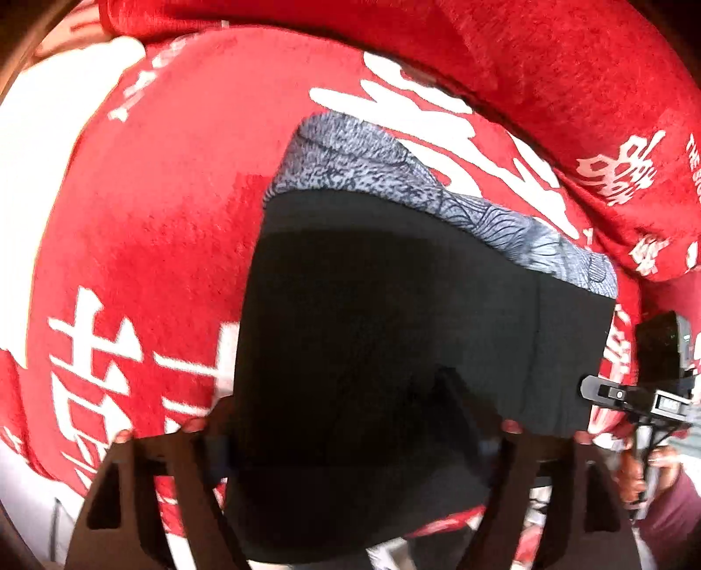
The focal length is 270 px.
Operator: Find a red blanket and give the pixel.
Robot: (153, 211)
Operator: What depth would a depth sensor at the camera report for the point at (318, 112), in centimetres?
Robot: 16.3 cm
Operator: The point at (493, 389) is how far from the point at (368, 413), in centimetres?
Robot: 7.4 cm
